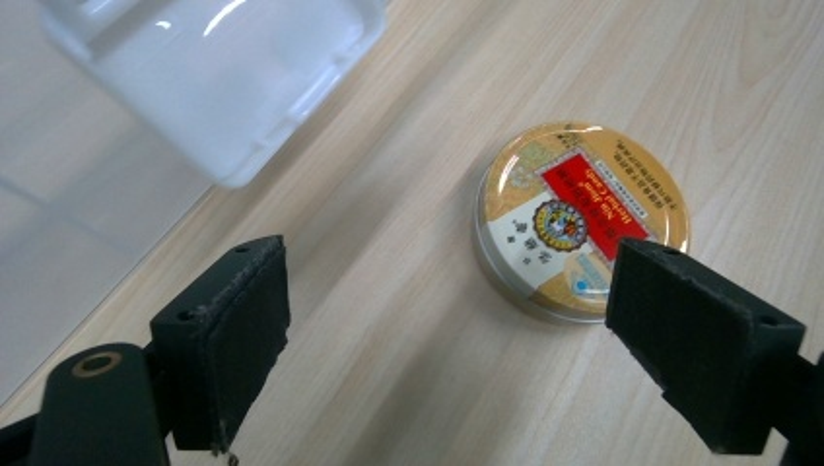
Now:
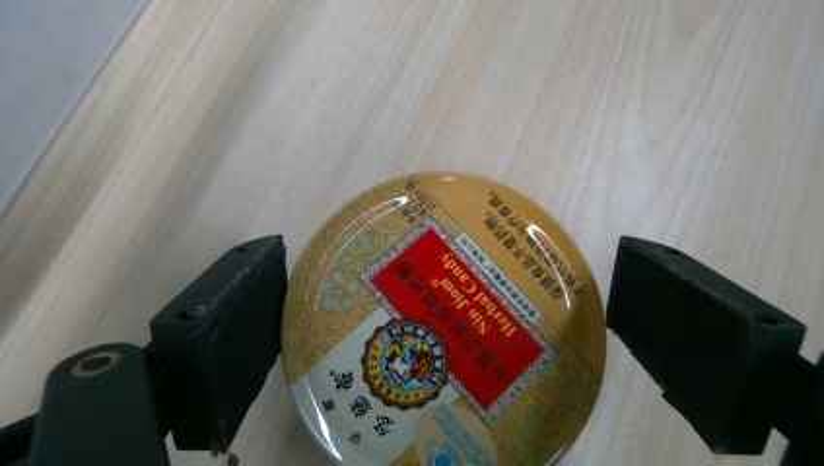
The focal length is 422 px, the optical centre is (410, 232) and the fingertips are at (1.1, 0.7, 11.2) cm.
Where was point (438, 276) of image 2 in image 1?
[583, 181]
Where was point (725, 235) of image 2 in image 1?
[770, 217]
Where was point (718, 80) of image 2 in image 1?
[769, 116]
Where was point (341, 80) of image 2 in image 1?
[506, 73]
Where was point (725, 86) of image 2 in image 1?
[775, 120]
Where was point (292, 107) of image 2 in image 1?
[473, 84]
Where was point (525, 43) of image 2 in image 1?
[633, 71]
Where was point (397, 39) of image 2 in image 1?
[545, 55]
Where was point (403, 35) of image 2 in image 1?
[549, 53]
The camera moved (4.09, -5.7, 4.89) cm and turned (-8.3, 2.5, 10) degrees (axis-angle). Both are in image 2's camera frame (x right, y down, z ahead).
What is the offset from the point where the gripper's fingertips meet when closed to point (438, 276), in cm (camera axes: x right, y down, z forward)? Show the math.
Match in image 1: (583, 181)
Lens distortion: small
Without the rotation = (583, 181) rotated by (8.3, -2.5, -10) degrees = (550, 90)
Disparity in y = 90 - 276 = -186 px
Pixels from centre = 90 - 232 = -142 px
Depth = (focal length * move down - pixels from centre * move ahead) / disparity = (422 * (-5.7) - (-142) * 4.89) / (-186) = (-2405.4 - (-694.38)) / (-186) = -1711.02 / (-186) = 9.2 cm
Right of the camera = (x - centre x) * depth / focal length = (438 - 410) * 9.2 / 422 = 0.6 cm
Down from the camera = (y - centre y) * depth / focal length = (276 - 232) * 9.2 / 422 = 1.0 cm
Offset = (right, down, depth) - fingertips = (0.6, 1.0, 9.2) - (1.1, 0.7, 11.2) = (-0.5, 0.3, -2.0) cm
Is that point where the fingertips would close? yes
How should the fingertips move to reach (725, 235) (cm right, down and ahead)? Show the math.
Match in image 1: (770, 217)
Lens distortion: small
Without the rotation = (770, 217) rotated by (8.3, -2.5, -10) degrees = (735, 96)
Disparity in y = 96 - 235 = -139 px
Pixels from centre = 96 - 232 = -136 px
Depth = (focal length * move down - pixels from centre * move ahead) / disparity = (422 * (-5.7) - (-136) * 4.89) / (-139) = (-2405.4 - (-665.04)) / (-139) = -1740.36 / (-139) = 12.5 cm
Right of the camera ~ 9.5 cm
Down from the camera ~ 0.1 cm
Offset = (right, down, depth) - fingertips = (9.5, 0.1, 12.5) - (1.1, 0.7, 11.2) = (8.4, -0.6, 1.3) cm
Is that point where the fingertips would close? no
